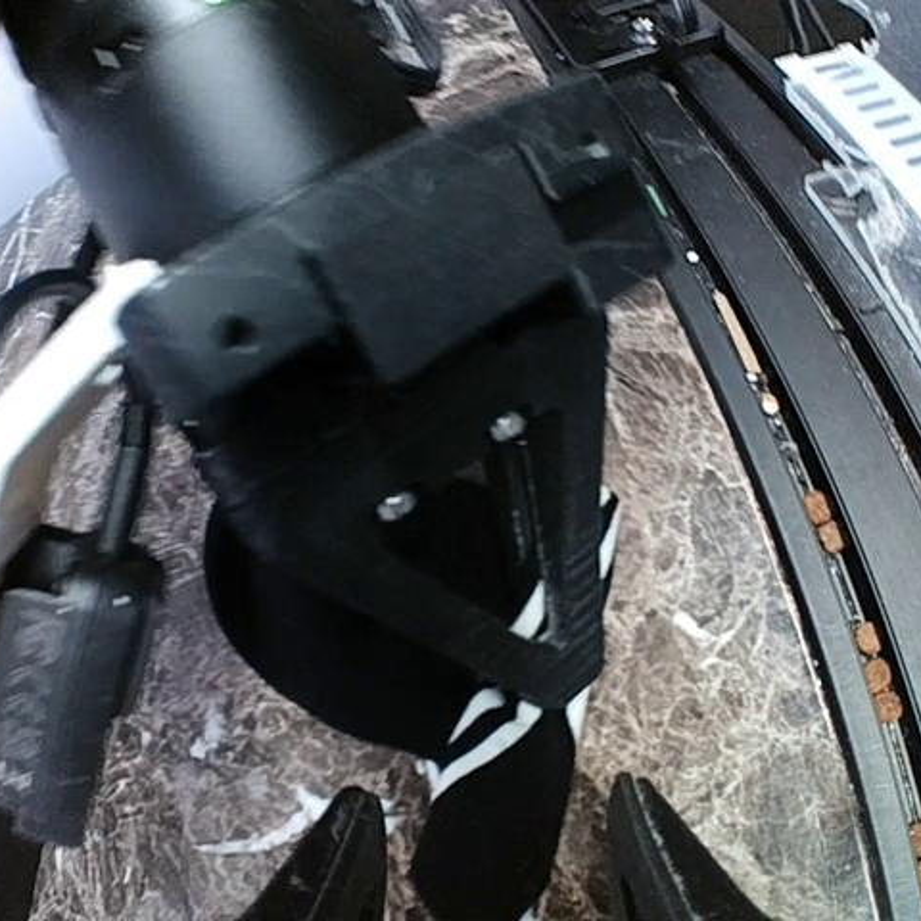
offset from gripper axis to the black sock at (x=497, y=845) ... 0.1 cm right / 3.8 cm down
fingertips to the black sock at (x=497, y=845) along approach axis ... 1.8 cm
